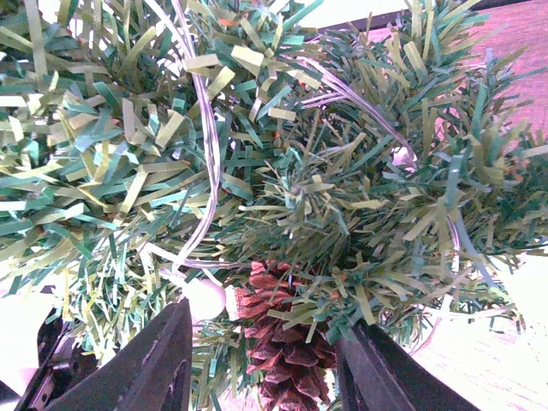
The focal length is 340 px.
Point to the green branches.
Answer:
(360, 197)

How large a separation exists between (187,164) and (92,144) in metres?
0.024

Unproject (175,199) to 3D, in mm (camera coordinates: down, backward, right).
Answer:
(-2, -88, -26)

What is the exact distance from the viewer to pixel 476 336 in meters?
0.308

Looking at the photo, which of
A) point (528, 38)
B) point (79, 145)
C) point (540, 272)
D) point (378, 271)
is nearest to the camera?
point (79, 145)

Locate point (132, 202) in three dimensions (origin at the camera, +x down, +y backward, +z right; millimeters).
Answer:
(-1, -80, -34)

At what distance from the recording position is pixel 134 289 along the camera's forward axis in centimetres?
12.4

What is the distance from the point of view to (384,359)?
0.207 ft

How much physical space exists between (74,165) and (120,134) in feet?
0.037

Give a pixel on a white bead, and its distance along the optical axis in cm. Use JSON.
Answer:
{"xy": [204, 296], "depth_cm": 12.6}

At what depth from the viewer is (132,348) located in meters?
0.066

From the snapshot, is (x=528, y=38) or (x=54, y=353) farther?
(x=528, y=38)

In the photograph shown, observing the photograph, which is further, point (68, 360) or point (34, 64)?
point (68, 360)

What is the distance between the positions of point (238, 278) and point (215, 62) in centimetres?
7.8

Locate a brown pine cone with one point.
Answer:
(287,338)

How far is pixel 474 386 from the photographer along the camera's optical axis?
298 millimetres

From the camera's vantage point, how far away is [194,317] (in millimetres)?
131

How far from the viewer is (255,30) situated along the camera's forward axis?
0.257 ft

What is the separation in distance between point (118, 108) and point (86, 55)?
0.017m

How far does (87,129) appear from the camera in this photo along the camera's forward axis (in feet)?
0.218
